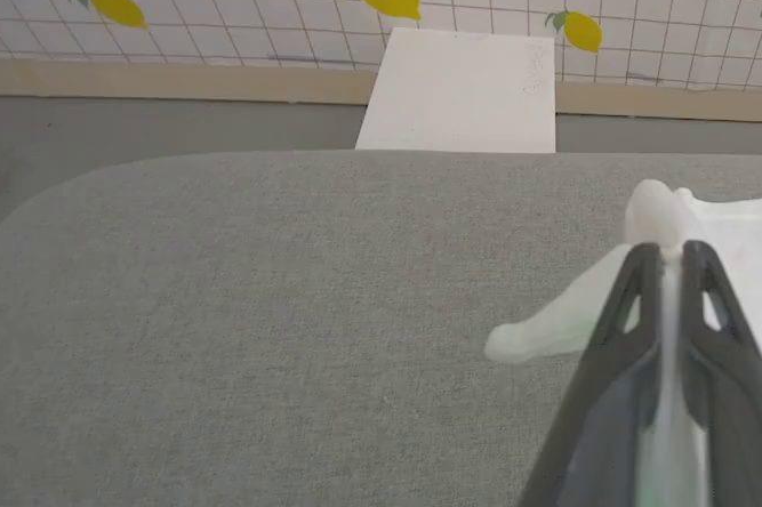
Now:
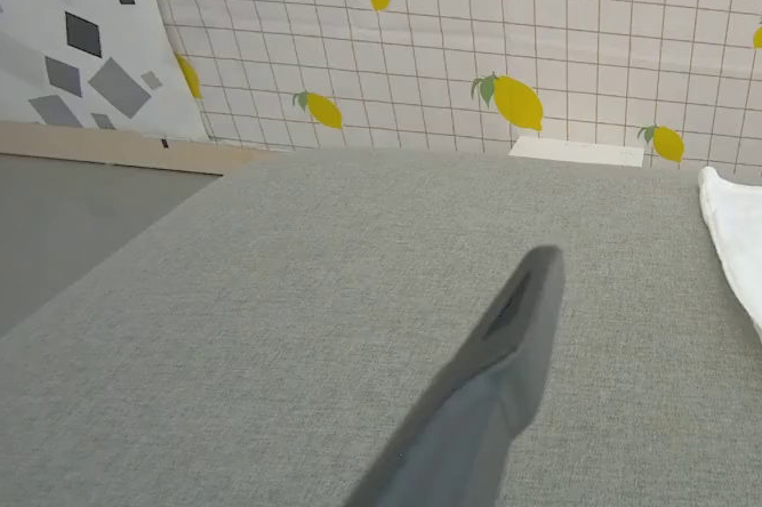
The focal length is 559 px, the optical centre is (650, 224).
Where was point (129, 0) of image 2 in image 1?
out of view
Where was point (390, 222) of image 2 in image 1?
[255, 348]
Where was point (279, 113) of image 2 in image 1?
[53, 13]
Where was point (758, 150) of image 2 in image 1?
[687, 36]
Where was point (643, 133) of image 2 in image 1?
[552, 19]
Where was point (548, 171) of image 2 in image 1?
[466, 205]
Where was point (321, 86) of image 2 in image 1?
out of view
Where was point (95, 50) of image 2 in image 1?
out of view
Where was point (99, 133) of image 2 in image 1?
out of view
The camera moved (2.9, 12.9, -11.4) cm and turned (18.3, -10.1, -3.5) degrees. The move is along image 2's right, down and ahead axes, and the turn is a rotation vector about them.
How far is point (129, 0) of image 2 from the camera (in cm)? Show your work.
Match in image 1: out of view, so can't triangulate
Depth by eye ≈ 86.8 cm
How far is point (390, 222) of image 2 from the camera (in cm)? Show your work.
Match in image 1: (255, 348)
Lens distortion: small
Corrected for the turn = (255, 348) rotated by (-18.3, 10.1, 3.5) degrees = (340, 508)
Shift in y = 508 − 222 = 286 px
Pixels from centre = 508 − 224 = 284 px
Depth = (focal length × move down − pixels from centre × move ahead) ÷ shift = (559 × 12.9 − 284 × (-11.4)) ÷ 286 = (7211.1 − (-3237.6)) ÷ 286 = 10448.7 ÷ 286 = 36.5 cm
